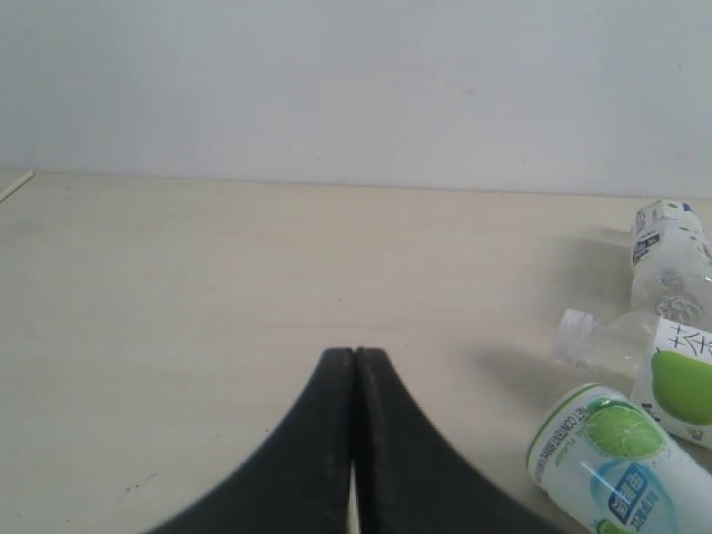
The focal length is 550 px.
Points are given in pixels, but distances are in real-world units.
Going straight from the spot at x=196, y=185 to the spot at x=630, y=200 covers 545 millimetres.
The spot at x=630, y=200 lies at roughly 695 millimetres from the camera.
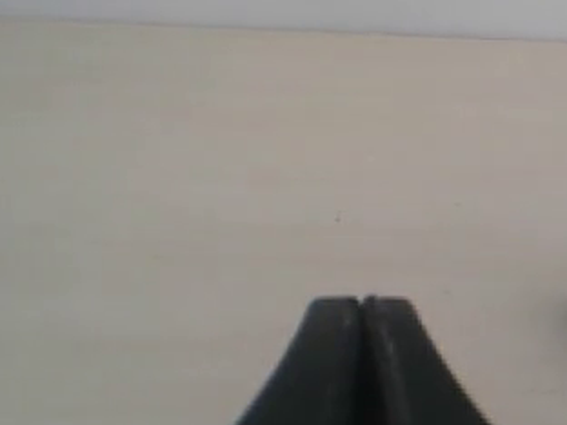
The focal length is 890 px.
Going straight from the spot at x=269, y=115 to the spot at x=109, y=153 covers 105 millimetres.
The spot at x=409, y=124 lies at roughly 572 millimetres from the camera.
